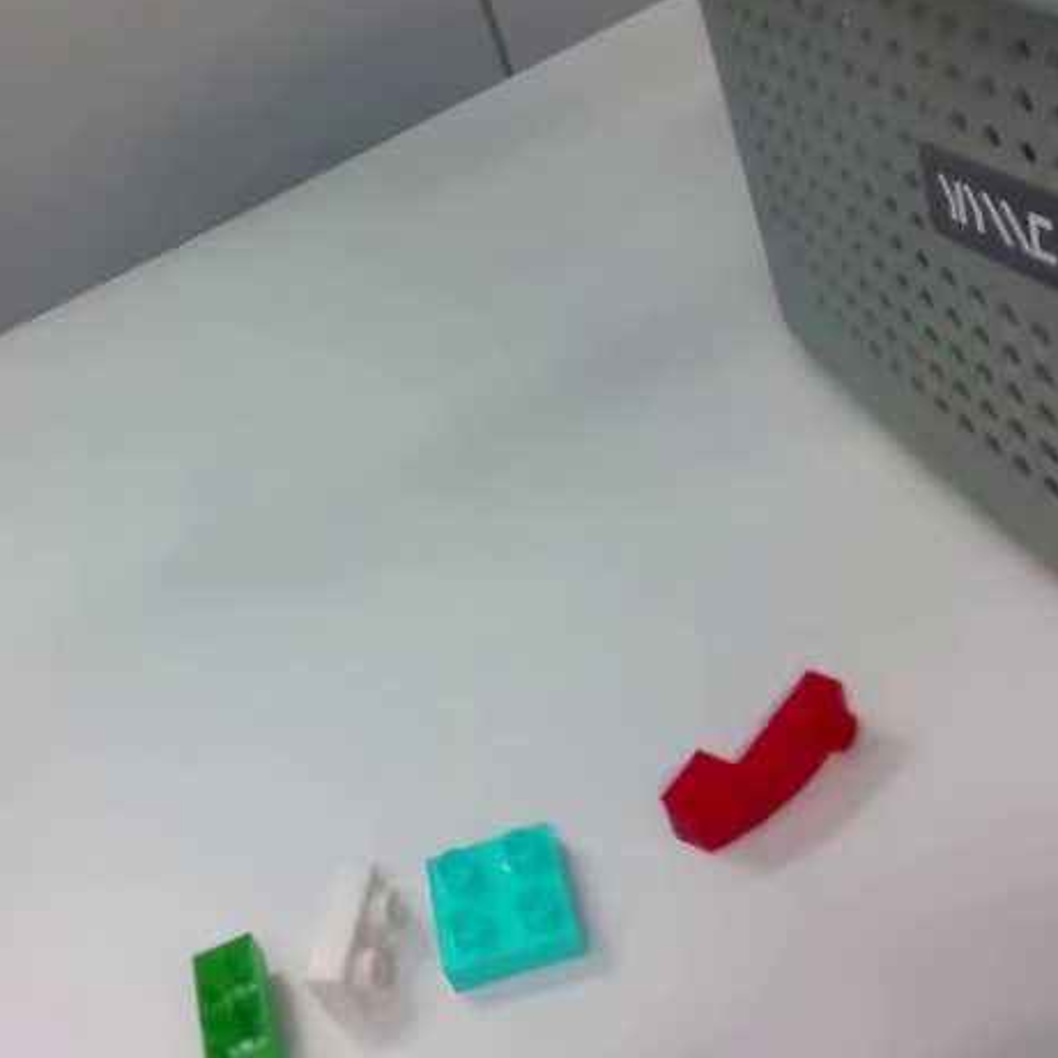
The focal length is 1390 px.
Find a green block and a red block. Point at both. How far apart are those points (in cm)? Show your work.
Green block: pixel (238, 999), depth ~ 32.4 cm
Red block: pixel (762, 762), depth ~ 31.8 cm
Gap in the image plane ~ 13.2 cm
Depth gap = 32.4 - 31.8 = 0.6 cm
Straight-line distance = sqrt(gap in the image plane**2 + depth gap**2) = sqrt(13.2**2 + 0.6**2) = 13.2 cm
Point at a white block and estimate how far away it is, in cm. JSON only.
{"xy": [355, 923], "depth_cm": 32.3}
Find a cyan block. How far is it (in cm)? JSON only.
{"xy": [507, 905], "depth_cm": 32.0}
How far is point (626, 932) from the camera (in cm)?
31.4
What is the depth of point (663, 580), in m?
0.393
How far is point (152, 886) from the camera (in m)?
0.380
